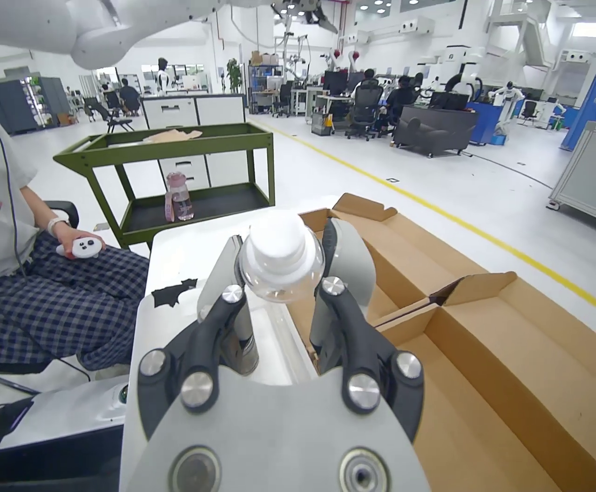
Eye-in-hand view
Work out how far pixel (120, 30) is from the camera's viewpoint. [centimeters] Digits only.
36.1

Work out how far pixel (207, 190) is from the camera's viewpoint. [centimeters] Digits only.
122.6

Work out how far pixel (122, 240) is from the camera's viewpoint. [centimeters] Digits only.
86.9

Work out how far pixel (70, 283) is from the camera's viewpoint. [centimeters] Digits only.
57.8

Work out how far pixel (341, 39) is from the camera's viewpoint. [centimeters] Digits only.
589.0

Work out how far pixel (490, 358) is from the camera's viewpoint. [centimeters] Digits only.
26.5

